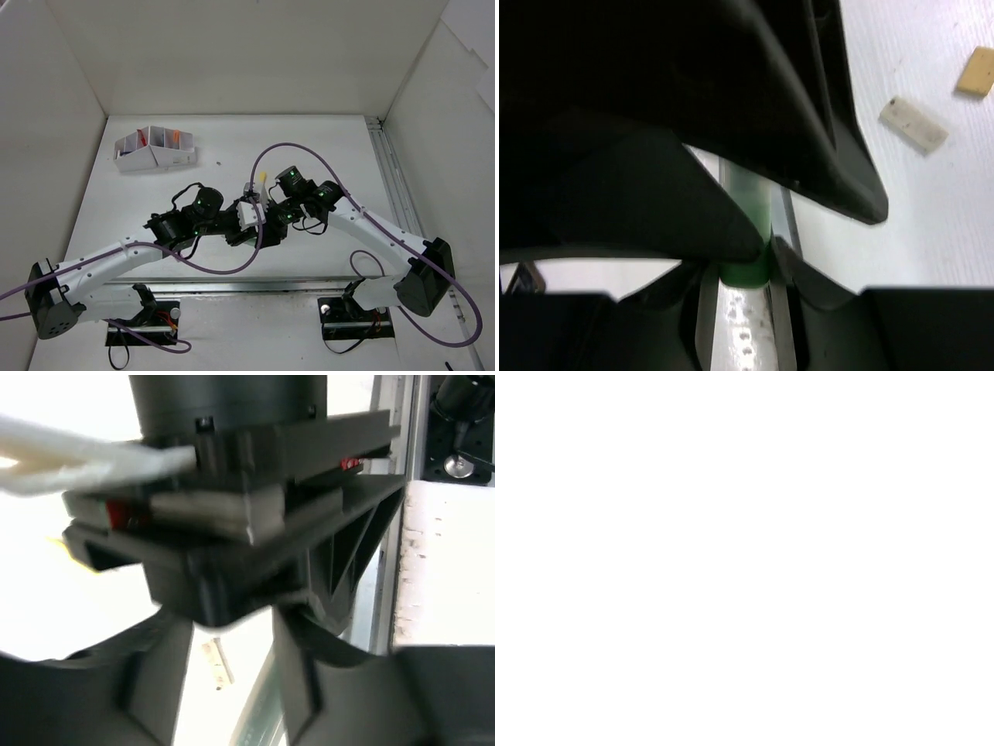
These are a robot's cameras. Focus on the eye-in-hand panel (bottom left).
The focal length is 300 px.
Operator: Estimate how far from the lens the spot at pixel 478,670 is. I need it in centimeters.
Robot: 3.3 centimeters
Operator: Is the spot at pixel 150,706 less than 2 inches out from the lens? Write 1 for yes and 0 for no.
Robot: 0
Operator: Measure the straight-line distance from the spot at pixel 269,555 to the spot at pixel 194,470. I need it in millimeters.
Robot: 24 millimeters
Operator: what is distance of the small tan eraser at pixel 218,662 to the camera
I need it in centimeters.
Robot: 32.4 centimeters
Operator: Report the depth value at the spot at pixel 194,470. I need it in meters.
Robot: 0.065 meters
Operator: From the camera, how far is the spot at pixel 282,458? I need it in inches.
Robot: 2.4 inches
